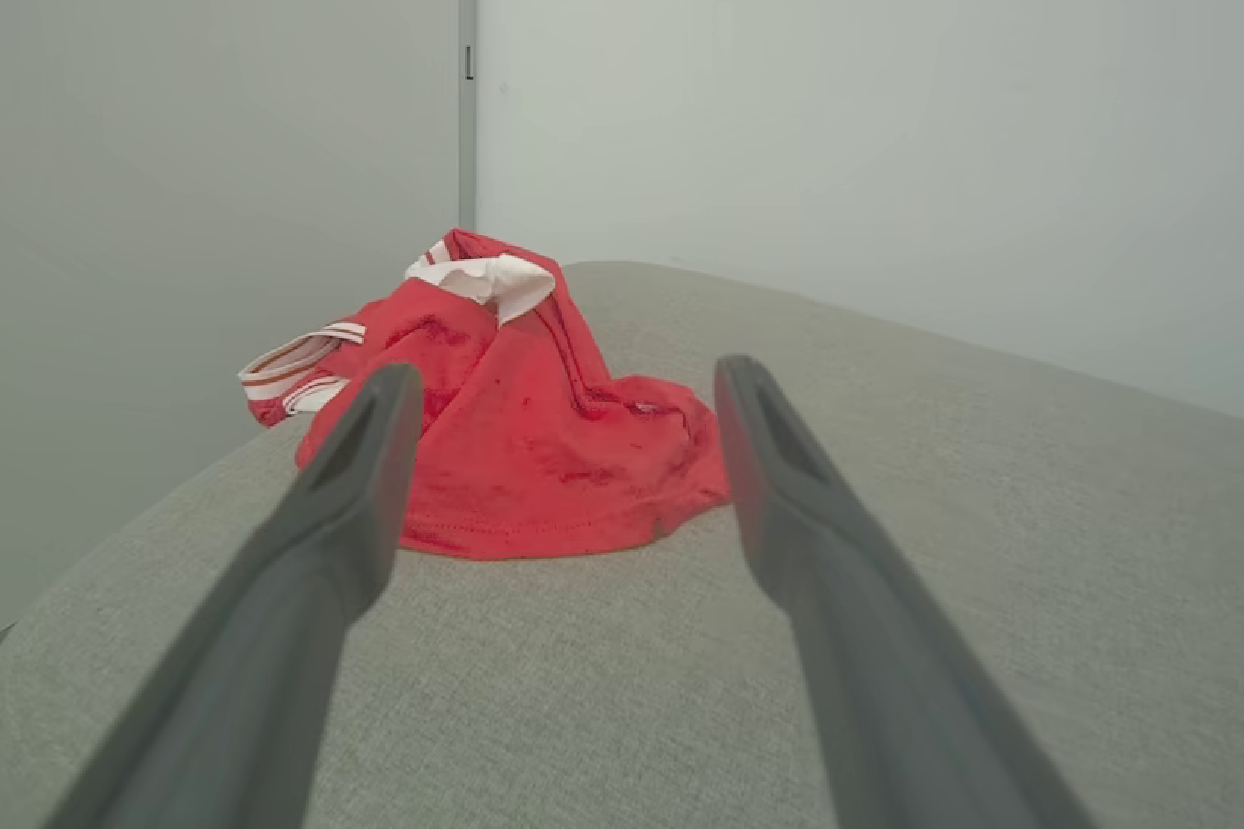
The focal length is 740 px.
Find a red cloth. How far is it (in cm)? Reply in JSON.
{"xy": [568, 452], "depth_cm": 32.2}
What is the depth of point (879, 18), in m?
0.648
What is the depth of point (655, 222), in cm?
82.7
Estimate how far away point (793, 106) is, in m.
0.711
